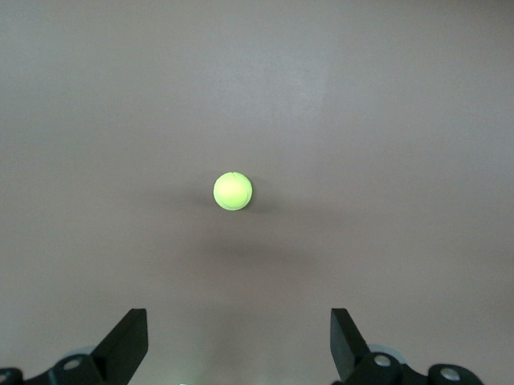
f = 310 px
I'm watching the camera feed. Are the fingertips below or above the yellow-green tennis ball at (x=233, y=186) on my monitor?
below
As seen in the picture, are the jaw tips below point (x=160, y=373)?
no
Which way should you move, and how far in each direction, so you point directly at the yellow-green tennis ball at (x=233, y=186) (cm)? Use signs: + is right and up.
[-3.3, 4.7]
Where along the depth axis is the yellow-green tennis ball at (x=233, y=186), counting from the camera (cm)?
51.3
